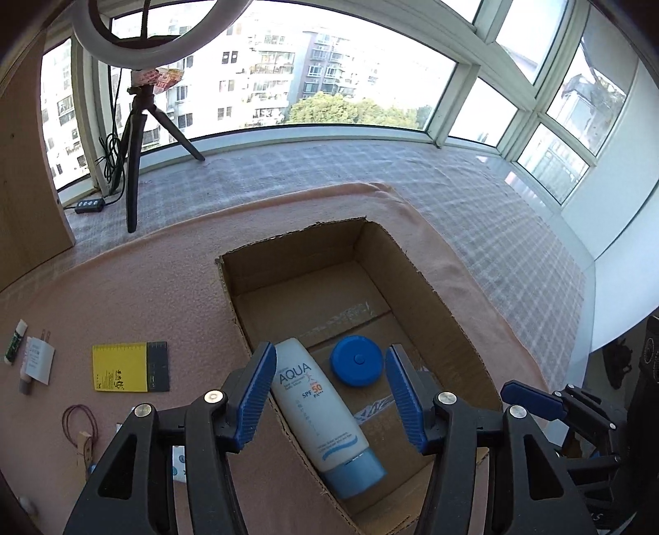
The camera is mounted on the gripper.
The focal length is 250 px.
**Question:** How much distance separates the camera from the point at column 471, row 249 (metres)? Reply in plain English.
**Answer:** Approximately 0.407 m.

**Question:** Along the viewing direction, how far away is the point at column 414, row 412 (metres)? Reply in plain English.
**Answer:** It's roughly 0.074 m from the lens.

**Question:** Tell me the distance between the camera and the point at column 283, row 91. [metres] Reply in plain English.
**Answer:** The point at column 283, row 91 sits about 0.406 m away.

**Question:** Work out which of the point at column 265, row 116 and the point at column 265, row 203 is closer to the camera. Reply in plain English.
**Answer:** The nearer one is the point at column 265, row 203.

